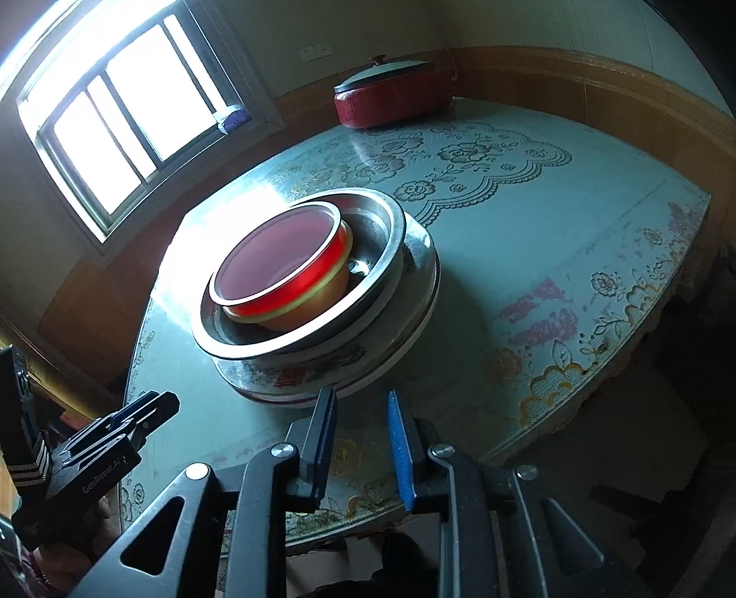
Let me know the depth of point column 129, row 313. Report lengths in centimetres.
148.5 centimetres.
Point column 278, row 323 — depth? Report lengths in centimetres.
18.3 centimetres.
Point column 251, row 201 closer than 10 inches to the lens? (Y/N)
N.
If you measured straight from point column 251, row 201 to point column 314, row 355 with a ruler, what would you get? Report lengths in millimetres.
518 millimetres.
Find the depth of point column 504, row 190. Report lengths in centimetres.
28.5 centimetres.
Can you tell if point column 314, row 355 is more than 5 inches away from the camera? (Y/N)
Y.
